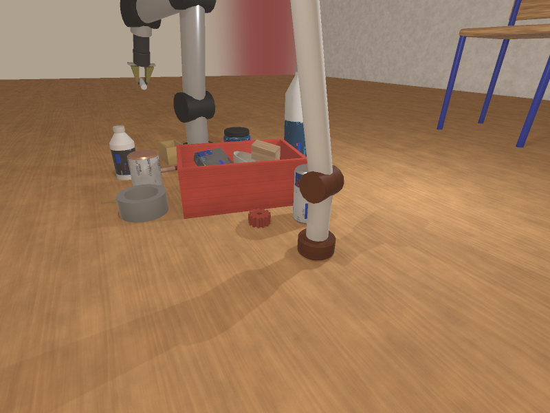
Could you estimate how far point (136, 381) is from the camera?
0.353 meters

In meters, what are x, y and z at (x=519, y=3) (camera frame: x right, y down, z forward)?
(1.208, -1.004, 1.507)

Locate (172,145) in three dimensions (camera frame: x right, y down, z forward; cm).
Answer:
(-37.1, -21.9, 109.9)

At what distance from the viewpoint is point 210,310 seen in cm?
45.2

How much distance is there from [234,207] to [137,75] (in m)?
0.899

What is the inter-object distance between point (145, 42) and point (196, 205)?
33.56 inches

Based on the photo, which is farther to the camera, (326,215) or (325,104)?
(326,215)

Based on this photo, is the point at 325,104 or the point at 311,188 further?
the point at 311,188

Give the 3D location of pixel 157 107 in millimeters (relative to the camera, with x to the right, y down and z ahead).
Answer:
(-815, -690, 2118)

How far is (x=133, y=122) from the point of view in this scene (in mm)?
1650

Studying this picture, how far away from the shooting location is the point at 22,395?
1.105 feet

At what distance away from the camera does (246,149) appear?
2.851 ft

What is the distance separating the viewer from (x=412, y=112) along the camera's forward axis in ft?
6.827

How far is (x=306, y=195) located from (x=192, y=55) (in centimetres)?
70.1

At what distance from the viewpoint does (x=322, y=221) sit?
54.2cm

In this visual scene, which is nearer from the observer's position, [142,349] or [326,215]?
[142,349]

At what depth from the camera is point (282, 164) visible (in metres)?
0.713

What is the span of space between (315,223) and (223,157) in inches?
13.09

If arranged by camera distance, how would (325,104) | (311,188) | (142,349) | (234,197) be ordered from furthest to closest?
(234,197) > (311,188) > (325,104) > (142,349)

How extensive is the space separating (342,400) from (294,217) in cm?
40.8

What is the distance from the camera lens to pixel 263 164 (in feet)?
2.290

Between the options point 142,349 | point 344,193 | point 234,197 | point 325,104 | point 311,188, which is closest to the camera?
point 142,349

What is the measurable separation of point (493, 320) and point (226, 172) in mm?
544
